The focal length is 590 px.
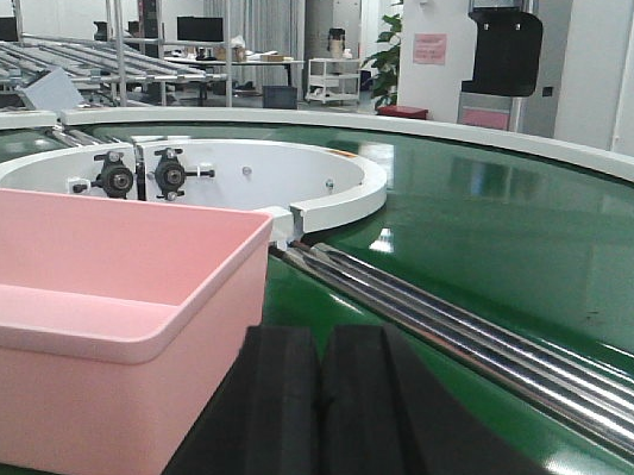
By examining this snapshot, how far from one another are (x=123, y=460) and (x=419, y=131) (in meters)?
1.340

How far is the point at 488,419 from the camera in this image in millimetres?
423

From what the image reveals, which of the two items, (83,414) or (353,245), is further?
(353,245)

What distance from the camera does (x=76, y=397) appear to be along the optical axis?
333 mm

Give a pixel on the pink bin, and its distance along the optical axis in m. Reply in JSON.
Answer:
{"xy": [95, 316], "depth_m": 0.537}

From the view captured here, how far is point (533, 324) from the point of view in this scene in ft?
1.839

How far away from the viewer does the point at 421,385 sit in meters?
0.096

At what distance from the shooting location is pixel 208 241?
0.546 m

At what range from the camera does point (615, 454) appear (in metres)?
0.392

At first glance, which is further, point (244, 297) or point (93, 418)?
point (244, 297)

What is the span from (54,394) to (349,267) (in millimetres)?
399

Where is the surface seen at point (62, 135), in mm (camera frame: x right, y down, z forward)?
(-599, -242, 1383)

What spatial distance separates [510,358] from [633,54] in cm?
304.5

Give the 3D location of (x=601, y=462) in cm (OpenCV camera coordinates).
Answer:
(18.2, 14.4, 38.4)

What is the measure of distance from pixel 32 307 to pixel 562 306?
0.511 meters

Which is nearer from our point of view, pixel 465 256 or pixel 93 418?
pixel 93 418

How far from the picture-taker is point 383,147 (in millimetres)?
1407

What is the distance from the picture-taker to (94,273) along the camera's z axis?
57.6cm
